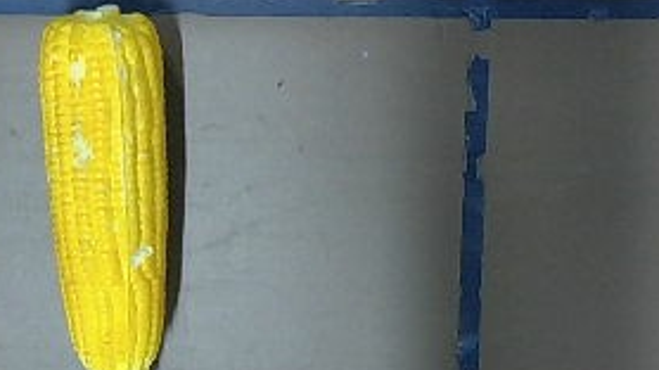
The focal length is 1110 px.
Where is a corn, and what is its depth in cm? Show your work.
Location: (105, 217)
Opposite edges: (51, 218), (169, 213)
Apparent size = sqrt((169 - 51)^2 + (218 - 213)^2) = 118 px
Actual size ≈ 4.2 cm
Depth = focal length * actual size / apparent size = 1110 * 4.2 / 118 = 39.5 cm
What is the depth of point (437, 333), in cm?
44.8
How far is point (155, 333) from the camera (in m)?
0.419
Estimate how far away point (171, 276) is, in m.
0.444
